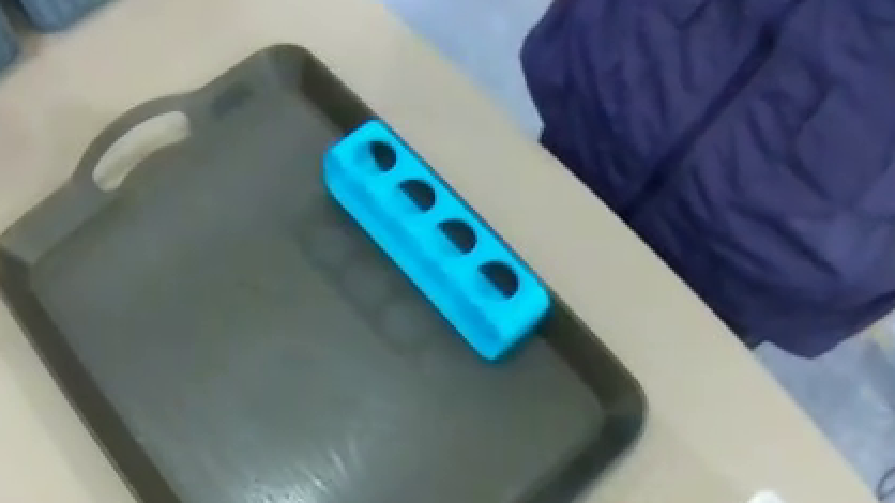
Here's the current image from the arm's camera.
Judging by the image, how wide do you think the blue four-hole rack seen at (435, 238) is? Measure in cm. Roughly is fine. Close to 6 cm.
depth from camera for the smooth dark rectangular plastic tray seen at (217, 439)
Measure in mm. Somewhere near 490 mm.
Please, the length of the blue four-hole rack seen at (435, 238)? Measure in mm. close to 173 mm
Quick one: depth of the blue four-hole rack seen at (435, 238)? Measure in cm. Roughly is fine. Approximately 48 cm.
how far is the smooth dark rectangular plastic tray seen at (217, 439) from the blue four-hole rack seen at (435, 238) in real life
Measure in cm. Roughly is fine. 19 cm or so.
